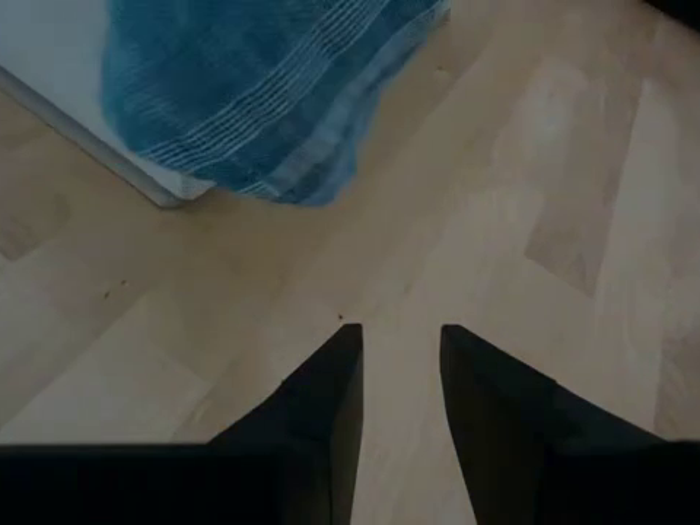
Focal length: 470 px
The camera's distance to the table at (591,219) comes out to 27.9 centimetres.
From the lens, the surface at (118,209) is about 19.9 centimetres away.
Of the surface at (656,339) and the surface at (444,432), the one with the larger depth is the surface at (656,339).
The surface at (410,433) appears at a camera distance of 17.9 centimetres.
By my estimate, the surface at (693,321) is 25.5 centimetres from the camera.
